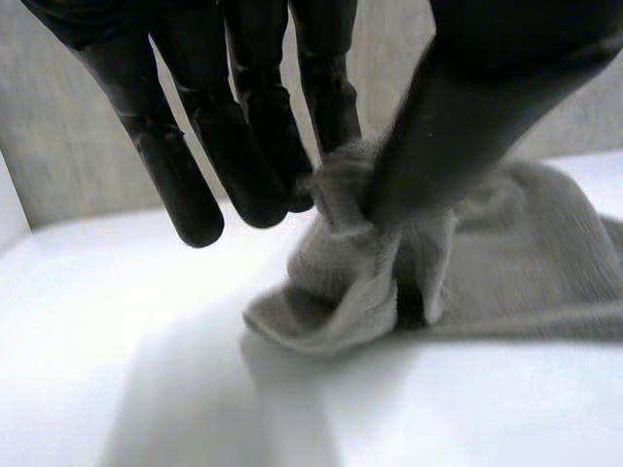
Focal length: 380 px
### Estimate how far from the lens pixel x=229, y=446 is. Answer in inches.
8in

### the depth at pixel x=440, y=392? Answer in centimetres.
22cm

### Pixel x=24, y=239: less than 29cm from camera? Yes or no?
no

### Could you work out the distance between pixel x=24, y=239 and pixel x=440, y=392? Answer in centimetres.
61cm

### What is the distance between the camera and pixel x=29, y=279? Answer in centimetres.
42cm

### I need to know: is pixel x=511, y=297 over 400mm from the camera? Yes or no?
no

